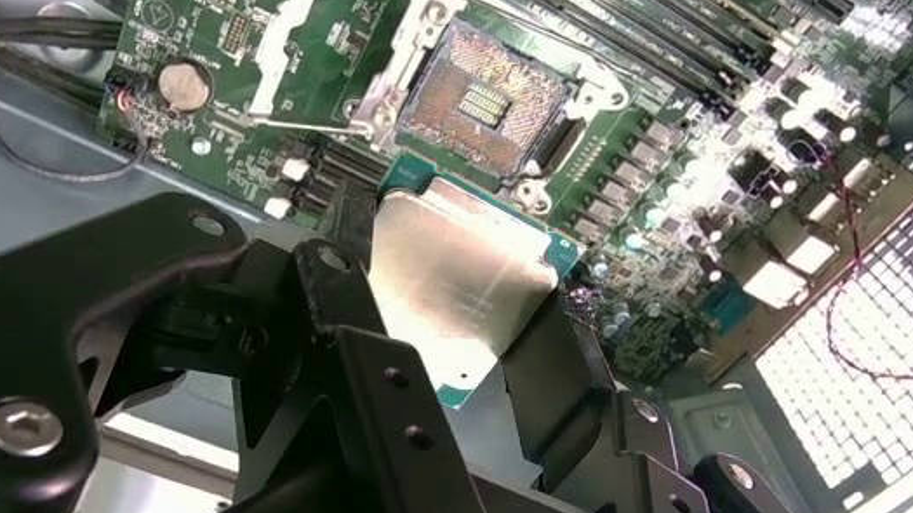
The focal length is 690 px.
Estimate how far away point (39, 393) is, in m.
0.07
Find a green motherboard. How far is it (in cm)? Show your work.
Location: (649, 68)
Edges: (152, 137), (891, 137)
Apparent size = 891 − 152 = 739 px
Actual size ≈ 31.1 cm
Depth = focal length × actual size / apparent size = 690 × 31.1 / 739 = 29.0 cm
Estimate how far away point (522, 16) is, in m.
0.26
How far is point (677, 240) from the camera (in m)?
0.32
